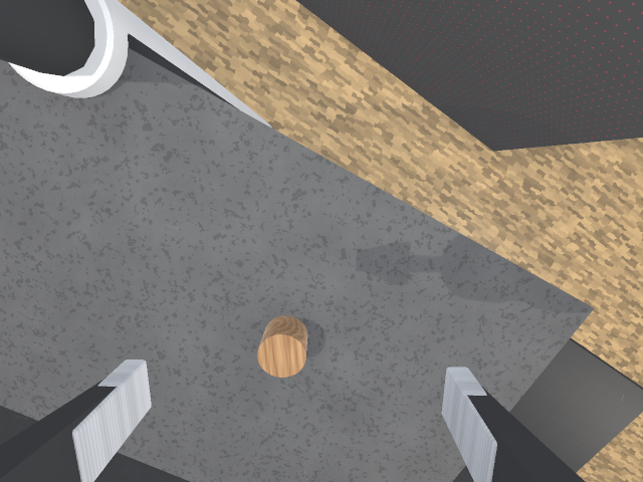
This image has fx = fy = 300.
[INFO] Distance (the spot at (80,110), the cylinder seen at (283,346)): 26.4 centimeters.
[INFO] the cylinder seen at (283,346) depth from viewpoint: 26.8 centimeters.
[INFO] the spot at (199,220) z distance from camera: 27.7 centimeters.
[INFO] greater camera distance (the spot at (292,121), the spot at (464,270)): The spot at (292,121).
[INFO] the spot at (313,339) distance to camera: 30.5 centimeters.
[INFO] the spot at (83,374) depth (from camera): 31.5 centimeters.
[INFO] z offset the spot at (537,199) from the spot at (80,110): 78.0 centimeters.
